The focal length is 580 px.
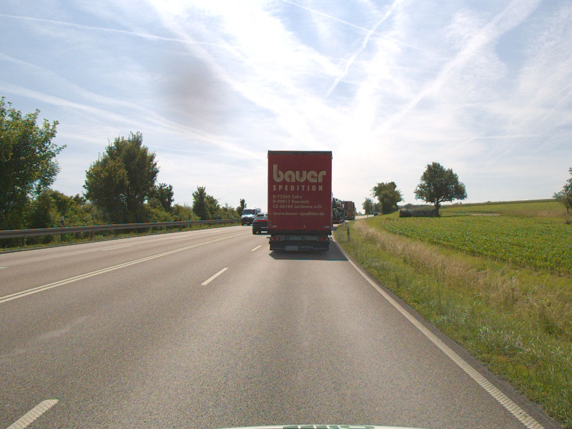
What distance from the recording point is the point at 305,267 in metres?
16.9

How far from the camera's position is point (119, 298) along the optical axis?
1066 cm

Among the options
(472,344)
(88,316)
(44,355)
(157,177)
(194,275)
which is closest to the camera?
(44,355)

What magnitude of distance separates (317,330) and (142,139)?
46312 millimetres

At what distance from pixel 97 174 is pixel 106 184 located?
0.98 m

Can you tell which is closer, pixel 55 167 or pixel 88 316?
pixel 88 316

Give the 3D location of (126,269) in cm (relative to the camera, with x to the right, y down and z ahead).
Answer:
(-440, 145, 1607)

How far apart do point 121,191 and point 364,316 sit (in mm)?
39855

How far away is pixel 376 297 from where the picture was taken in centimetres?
1095

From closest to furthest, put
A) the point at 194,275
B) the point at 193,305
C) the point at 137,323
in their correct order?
the point at 137,323 → the point at 193,305 → the point at 194,275

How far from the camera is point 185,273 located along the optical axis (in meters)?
15.1

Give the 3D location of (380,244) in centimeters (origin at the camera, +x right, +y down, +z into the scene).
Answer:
(448, 135, 2720)

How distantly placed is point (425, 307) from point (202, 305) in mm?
3669

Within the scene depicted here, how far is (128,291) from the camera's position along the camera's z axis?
37.5 ft

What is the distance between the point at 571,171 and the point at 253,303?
69.1 metres

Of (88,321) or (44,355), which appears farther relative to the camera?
(88,321)

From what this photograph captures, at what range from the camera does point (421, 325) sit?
809 centimetres

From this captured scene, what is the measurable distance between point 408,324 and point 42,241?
2879 centimetres

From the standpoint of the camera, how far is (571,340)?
803cm

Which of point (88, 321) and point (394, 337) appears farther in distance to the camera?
point (88, 321)

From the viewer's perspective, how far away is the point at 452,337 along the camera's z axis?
724 centimetres

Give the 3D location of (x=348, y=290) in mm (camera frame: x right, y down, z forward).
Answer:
(1292, 1499, 12026)

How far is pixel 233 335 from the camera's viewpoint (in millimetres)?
7267
